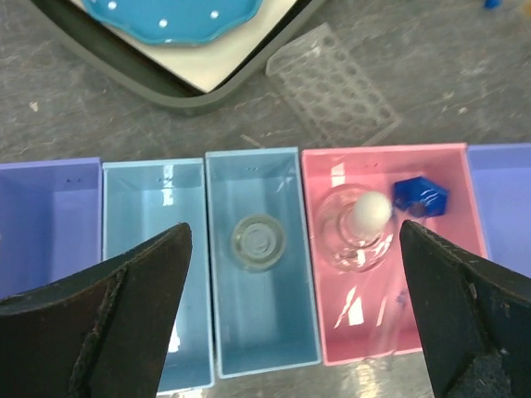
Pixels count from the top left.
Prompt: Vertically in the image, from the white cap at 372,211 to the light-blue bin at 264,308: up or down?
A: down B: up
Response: A

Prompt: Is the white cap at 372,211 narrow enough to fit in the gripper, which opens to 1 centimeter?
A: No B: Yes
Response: A

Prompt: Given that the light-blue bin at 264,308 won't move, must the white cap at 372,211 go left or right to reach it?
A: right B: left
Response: B

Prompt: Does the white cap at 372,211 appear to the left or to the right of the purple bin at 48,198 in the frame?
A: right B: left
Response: A

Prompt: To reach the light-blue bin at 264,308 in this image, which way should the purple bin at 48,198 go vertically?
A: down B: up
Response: A

